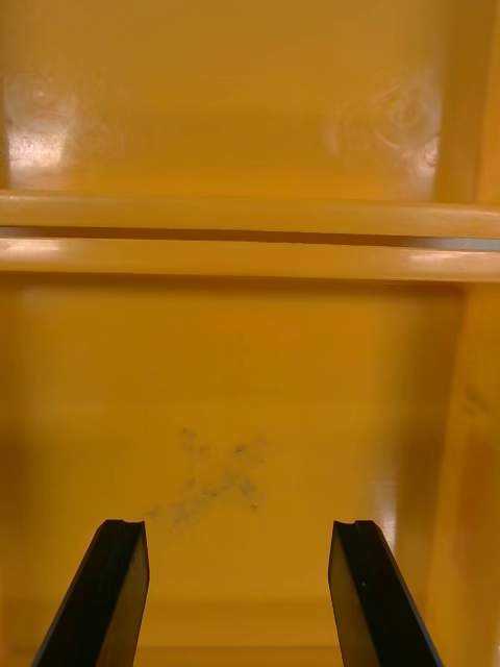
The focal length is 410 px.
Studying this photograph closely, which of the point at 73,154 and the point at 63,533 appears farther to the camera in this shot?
the point at 63,533

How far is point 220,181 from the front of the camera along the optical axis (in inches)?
9.32

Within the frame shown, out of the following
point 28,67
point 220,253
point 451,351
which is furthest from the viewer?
point 451,351

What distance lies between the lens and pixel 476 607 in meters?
0.248

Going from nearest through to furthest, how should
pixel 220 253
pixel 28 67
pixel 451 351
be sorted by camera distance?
pixel 220 253 < pixel 28 67 < pixel 451 351

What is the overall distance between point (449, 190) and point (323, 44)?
110 millimetres

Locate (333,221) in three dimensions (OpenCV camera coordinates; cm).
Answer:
(4.1, -4.9, 18.2)

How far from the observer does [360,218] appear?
0.596ft

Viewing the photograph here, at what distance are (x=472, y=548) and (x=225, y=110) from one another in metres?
0.299

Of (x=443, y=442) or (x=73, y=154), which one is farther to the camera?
(x=443, y=442)

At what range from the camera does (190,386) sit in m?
0.260

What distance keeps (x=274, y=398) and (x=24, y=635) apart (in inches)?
9.62

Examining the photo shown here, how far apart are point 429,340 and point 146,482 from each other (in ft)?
0.672

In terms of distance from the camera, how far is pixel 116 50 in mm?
223

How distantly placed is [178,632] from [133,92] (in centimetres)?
35.3

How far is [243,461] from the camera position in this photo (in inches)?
10.62

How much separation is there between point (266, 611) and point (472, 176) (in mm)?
318

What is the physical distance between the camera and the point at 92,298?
248 mm

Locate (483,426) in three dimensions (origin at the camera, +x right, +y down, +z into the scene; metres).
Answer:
(0.143, 0.055, 0.241)

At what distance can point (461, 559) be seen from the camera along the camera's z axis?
0.260m

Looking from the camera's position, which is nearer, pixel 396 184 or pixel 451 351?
pixel 396 184

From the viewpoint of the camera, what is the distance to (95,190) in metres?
0.235

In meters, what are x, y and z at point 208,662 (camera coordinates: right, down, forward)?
(-0.023, 0.229, 0.283)
